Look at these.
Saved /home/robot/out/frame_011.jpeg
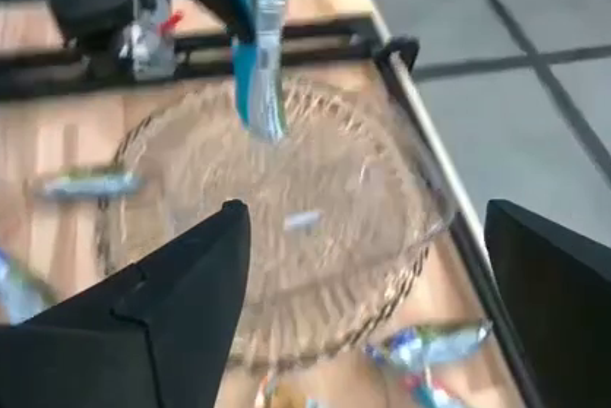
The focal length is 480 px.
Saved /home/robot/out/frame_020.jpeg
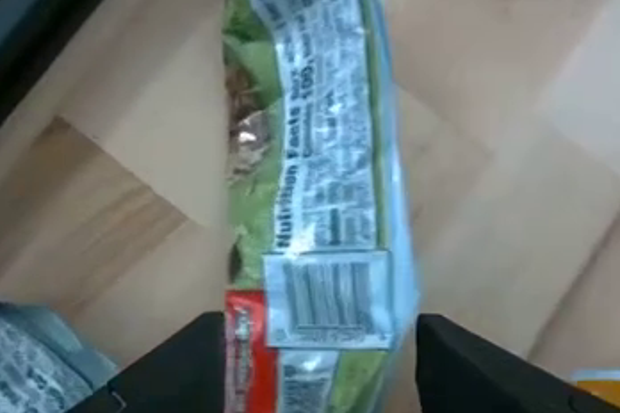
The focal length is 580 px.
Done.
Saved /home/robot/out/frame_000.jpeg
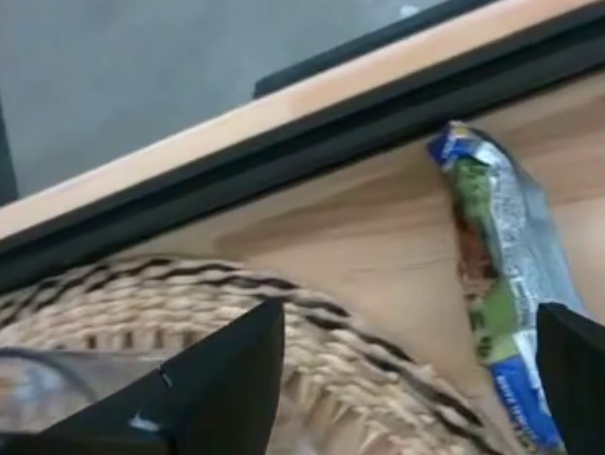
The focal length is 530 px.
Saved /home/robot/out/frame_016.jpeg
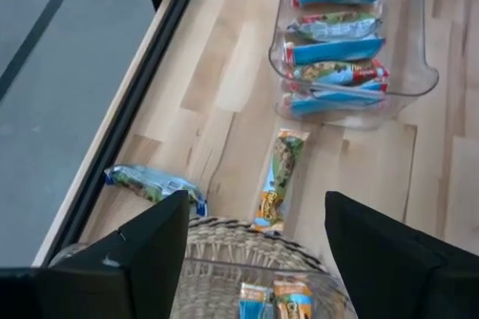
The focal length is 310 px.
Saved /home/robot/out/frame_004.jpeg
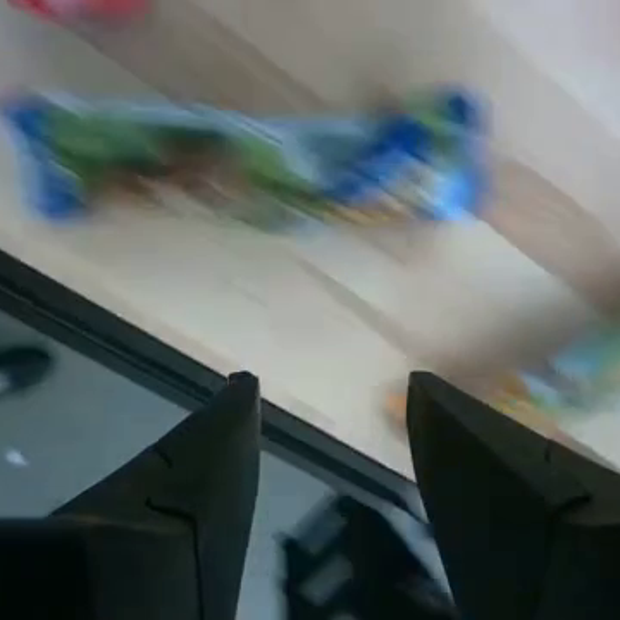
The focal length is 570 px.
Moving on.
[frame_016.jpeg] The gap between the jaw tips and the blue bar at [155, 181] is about 276mm.
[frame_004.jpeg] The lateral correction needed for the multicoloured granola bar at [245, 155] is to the left.
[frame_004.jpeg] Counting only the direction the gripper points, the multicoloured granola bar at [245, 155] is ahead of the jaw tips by 54mm.
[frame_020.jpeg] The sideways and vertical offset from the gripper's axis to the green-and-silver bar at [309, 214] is 3mm left and 22mm up.
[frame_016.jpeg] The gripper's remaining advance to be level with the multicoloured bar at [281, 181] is 223mm.
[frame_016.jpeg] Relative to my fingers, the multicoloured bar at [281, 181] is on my right.
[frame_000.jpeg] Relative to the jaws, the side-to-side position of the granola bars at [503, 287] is 37mm right.
